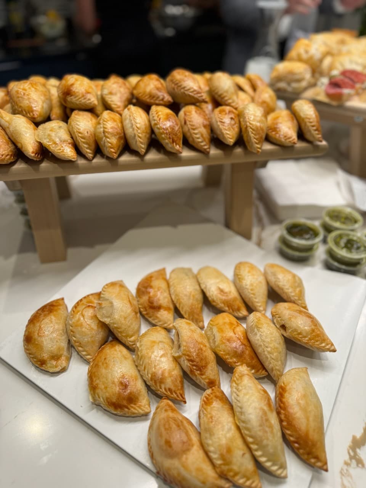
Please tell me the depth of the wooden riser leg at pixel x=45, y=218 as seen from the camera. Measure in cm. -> 79.3 cm.
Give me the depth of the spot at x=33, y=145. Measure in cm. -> 69.5 cm.
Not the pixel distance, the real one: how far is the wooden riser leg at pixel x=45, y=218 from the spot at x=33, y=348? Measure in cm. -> 22.1 cm.
